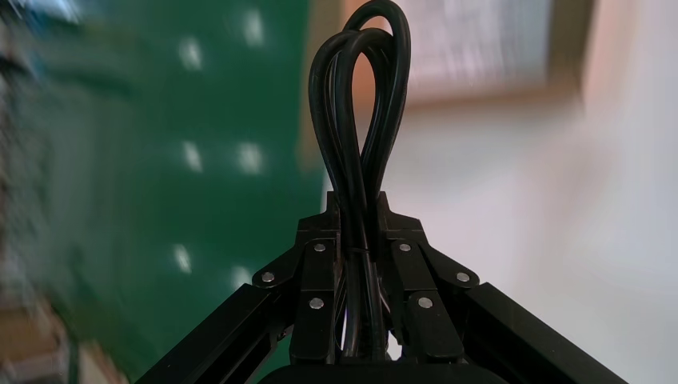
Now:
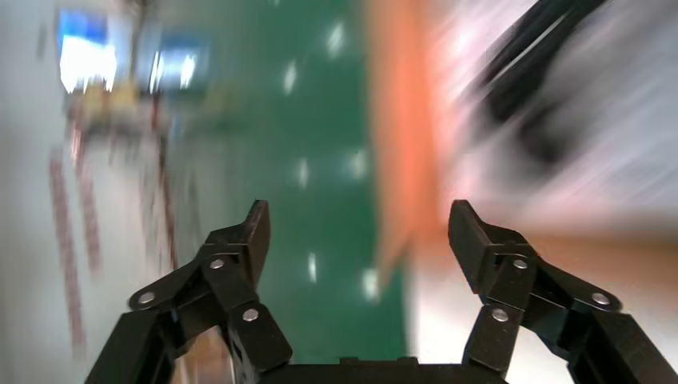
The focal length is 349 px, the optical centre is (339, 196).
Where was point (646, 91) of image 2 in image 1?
[487, 46]
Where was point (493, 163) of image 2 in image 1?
hidden
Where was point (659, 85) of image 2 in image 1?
[493, 43]
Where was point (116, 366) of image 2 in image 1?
on the gripper
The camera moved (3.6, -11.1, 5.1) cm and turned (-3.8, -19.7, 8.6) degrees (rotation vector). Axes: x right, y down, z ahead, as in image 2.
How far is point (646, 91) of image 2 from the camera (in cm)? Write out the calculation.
In image 1: (487, 46)
Lens distortion: small
Corrected for the turn = (487, 46) rotated by (3.8, 19.7, -8.6) degrees = (634, -60)
Parallax in y = -60 − 91 = -151 px
Pixels from centre = -60 − 196 = -256 px
Depth = (focal length × move down − pixels from centre × move ahead) ÷ parallax = (349 × (-11.1) − (-256) × 5.1) ÷ (-151) = (-3873.9 − (-1305.6)) ÷ (-151) = -2568.3 ÷ (-151) = 17.0 cm
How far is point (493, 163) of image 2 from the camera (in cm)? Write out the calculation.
In image 1: hidden, so can't triangulate
Estimated depth ≈ 24.5 cm
